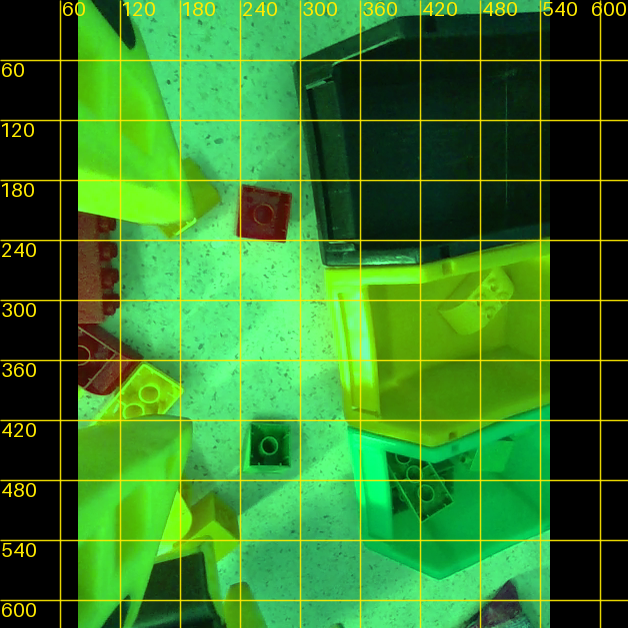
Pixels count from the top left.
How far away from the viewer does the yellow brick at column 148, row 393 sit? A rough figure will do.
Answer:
0.25 m
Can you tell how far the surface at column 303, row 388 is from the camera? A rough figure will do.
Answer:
0.31 m
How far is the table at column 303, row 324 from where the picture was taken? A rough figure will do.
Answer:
0.29 m
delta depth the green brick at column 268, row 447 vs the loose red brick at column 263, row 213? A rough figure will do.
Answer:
0.05 m
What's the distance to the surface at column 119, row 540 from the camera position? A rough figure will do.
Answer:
0.07 m
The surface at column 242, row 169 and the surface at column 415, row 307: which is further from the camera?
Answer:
The surface at column 415, row 307
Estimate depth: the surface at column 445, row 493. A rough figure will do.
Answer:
0.30 m
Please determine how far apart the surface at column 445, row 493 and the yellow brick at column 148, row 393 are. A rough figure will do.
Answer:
0.23 m
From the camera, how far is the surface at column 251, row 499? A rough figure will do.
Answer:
0.32 m
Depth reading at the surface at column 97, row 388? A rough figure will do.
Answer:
0.24 m
